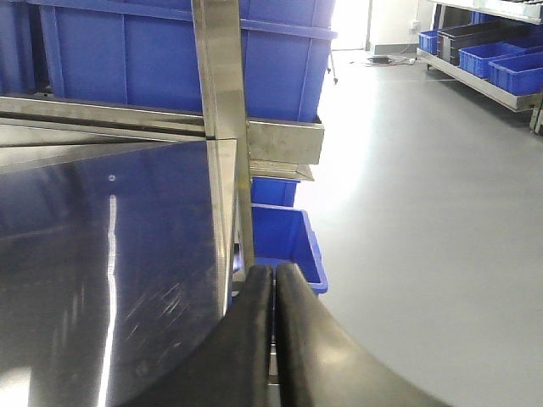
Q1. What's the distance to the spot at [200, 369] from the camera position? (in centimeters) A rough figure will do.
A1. About 7 centimeters

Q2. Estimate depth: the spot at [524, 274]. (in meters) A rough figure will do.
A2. About 1.55 meters

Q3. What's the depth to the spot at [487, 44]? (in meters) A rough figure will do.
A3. About 3.45 meters

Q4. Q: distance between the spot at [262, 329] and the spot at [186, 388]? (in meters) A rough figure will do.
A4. About 0.02 meters

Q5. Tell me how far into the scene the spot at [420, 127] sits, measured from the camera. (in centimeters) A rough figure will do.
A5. About 297 centimeters

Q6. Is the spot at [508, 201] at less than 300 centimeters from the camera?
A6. Yep

